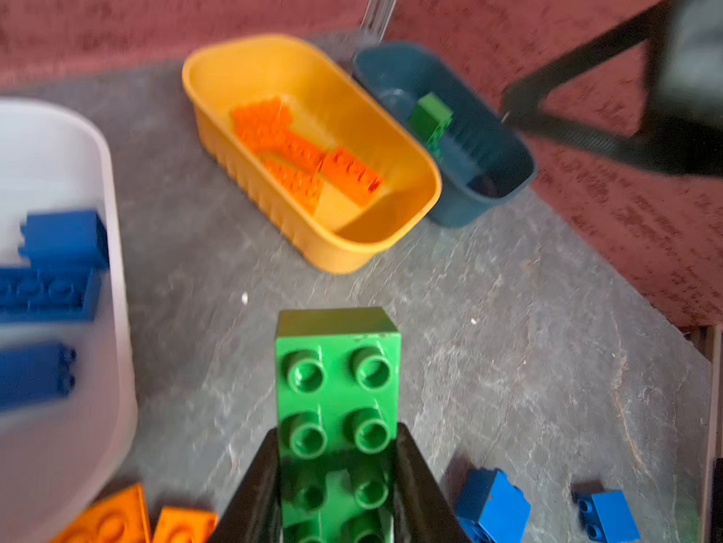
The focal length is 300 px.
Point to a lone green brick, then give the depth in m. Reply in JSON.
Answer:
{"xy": [430, 118], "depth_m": 0.380}

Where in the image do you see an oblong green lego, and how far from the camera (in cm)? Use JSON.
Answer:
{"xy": [339, 376], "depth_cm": 7.5}

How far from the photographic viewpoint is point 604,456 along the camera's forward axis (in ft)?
1.056

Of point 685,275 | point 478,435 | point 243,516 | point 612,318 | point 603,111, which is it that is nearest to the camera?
point 243,516

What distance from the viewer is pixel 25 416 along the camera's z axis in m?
0.167

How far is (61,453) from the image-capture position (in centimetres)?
16.6

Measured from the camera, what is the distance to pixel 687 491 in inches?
13.45

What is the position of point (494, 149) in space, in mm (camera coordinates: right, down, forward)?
(179, -156, 433)

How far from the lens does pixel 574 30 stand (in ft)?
1.451

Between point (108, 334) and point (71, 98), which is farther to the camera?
point (71, 98)

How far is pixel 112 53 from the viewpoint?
0.318 m

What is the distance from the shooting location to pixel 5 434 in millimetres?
160

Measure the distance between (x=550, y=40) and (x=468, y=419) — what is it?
1.639ft

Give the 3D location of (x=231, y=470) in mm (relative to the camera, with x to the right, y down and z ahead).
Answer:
(-88, 125, 198)

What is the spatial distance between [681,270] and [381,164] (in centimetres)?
48.8

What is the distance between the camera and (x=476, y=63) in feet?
1.754

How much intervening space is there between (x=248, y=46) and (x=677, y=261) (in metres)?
0.647

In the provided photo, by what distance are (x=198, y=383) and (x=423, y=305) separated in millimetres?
214

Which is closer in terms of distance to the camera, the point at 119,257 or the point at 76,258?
the point at 119,257

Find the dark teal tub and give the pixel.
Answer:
(501,192)
